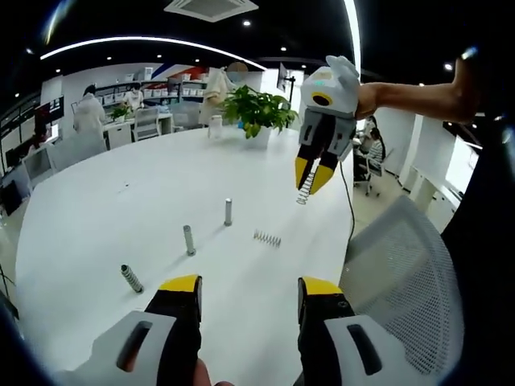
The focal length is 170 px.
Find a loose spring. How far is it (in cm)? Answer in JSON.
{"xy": [268, 237], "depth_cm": 32.8}
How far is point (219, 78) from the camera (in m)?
1.334
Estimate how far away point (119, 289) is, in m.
0.173
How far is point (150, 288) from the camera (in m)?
0.195
